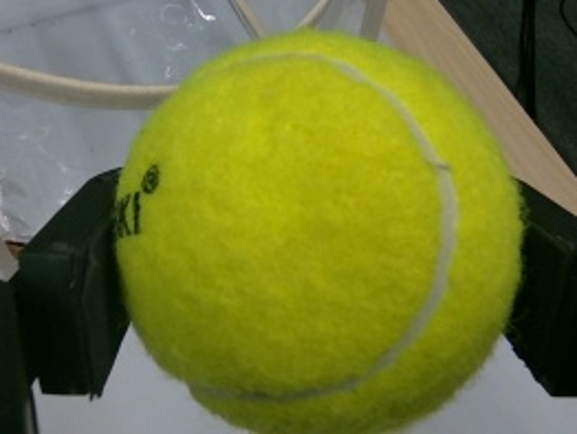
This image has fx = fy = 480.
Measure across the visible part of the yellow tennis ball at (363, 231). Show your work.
Real span ≈ 6.0 cm
Edges: (115, 231), (520, 231)
Span in the image = 520 - 115 = 405 px
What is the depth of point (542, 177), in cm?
42.0
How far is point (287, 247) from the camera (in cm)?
6.1
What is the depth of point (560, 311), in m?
0.071
